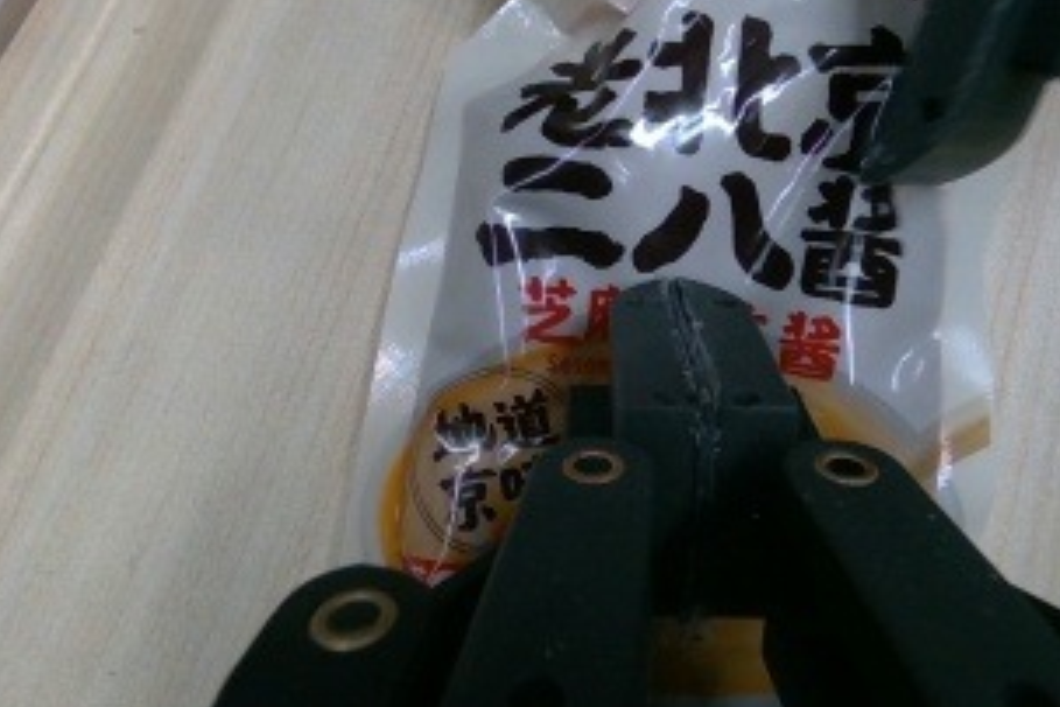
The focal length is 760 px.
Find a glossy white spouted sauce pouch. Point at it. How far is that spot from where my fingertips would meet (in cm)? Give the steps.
Where the fingertips would meet: pixel (670, 348), depth ≈ 11.4 cm
Glossy white spouted sauce pouch: pixel (662, 92), depth ≈ 10.3 cm
Ahead = object depth - fingertip depth = 10.3 - 11.4 = -1.1 cm
Right of the fingertips ≈ -0.2 cm
Down from the fingertips ≈ -3.5 cm
Straight-line distance = √(ahead² + right² + down²) = √((-1.1)² + (-0.2)² + (-3.5)²) = 3.7 cm
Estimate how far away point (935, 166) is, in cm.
8.6
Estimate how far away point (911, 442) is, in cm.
8.8
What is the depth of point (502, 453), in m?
0.085
